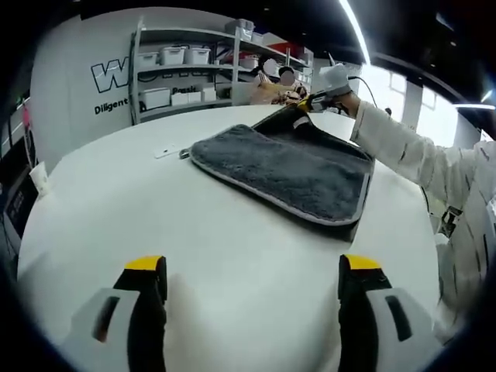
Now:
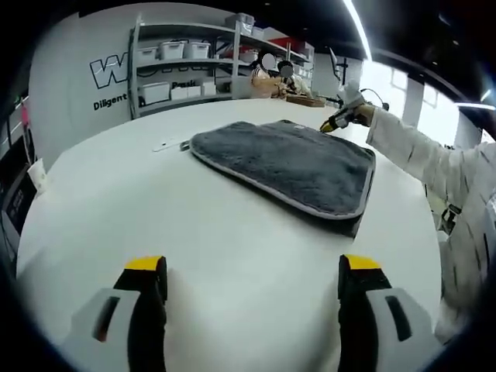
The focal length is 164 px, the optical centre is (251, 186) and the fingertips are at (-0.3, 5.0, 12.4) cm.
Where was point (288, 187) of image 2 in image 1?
[287, 195]
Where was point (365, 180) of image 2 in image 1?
[362, 186]
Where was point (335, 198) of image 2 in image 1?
[332, 205]
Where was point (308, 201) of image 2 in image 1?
[307, 208]
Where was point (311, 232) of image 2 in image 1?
[309, 237]
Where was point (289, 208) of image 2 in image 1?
[289, 215]
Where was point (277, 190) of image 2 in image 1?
[276, 198]
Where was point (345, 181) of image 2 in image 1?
[342, 187]
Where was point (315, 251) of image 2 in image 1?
[314, 256]
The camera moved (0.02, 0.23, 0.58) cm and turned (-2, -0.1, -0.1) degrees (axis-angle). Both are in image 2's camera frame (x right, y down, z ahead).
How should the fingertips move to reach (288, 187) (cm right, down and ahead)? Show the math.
In image 1: (287, 195)
Lens distortion: small
Corrected for the turn = (287, 195) rotated by (2, 0.1, 0.1) degrees = (287, 189)
Shift in y = 189 - 187 = 2 px, too small to triangulate
Depth ~ 19.7 cm
Right of the camera ~ 4.6 cm
Down from the camera ~ 0.2 cm
Offset = (right, down, depth) - fingertips = (4.6, 0.2, 19.7) - (-0.3, 5.0, 12.4) = (4.9, -4.8, 7.3) cm
Is that point where the fingertips would close? no
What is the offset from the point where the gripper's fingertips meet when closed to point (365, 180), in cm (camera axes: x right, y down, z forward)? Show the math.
In image 1: (362, 186)
Lens distortion: too large to triangulate
Depth ~ 20.8 cm
Right of the camera ~ 17.6 cm
Down from the camera ~ -0.8 cm
Offset = (right, down, depth) - fingertips = (17.6, -0.8, 20.8) - (-0.3, 5.0, 12.4) = (17.9, -5.8, 8.4) cm
Is that point where the fingertips would close? no
